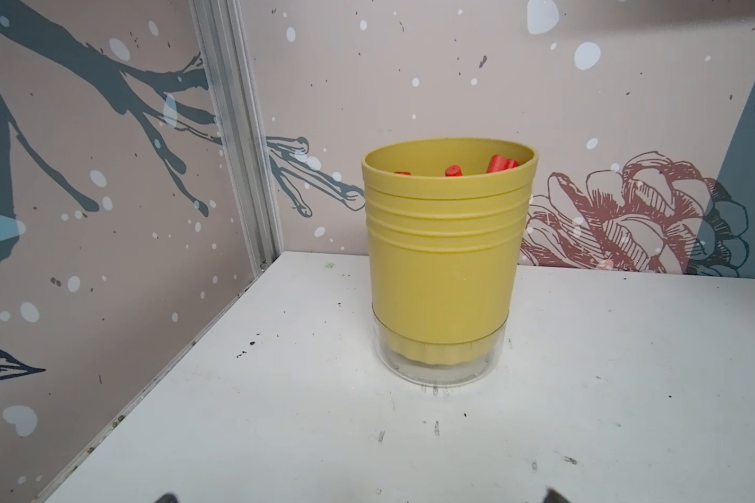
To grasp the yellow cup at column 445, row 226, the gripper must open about 99mm.
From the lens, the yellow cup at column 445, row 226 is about 211mm away.
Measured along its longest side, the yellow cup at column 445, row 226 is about 183mm.
